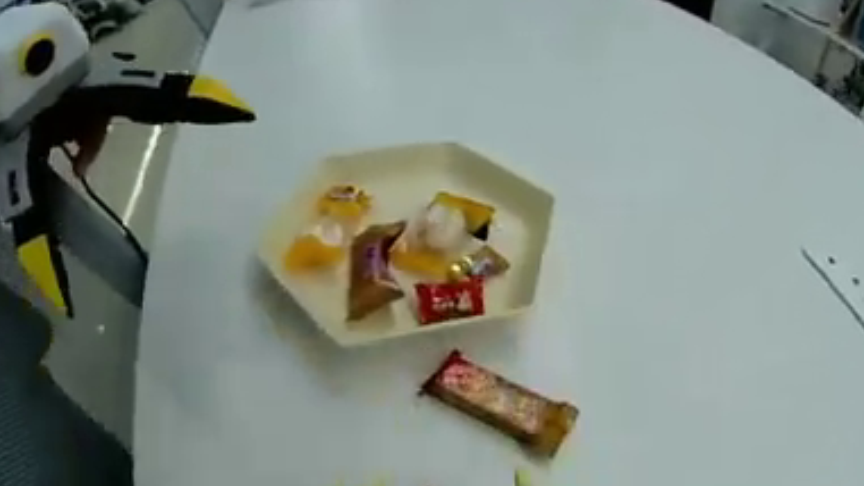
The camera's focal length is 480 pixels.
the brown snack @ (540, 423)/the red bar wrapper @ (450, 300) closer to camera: brown snack
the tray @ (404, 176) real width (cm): 21
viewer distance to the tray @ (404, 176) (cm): 40
